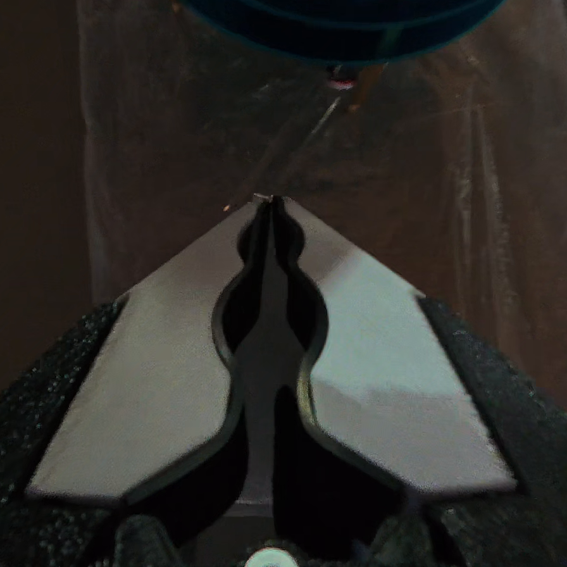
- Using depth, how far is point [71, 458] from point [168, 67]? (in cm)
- approximately 14.3 cm
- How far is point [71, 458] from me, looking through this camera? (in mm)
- approximately 69 mm
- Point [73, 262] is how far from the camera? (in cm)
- approximately 16.2 cm
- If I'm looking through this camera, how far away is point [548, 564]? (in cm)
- approximately 5.9 cm
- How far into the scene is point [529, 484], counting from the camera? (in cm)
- approximately 6.6 cm
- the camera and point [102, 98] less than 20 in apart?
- yes
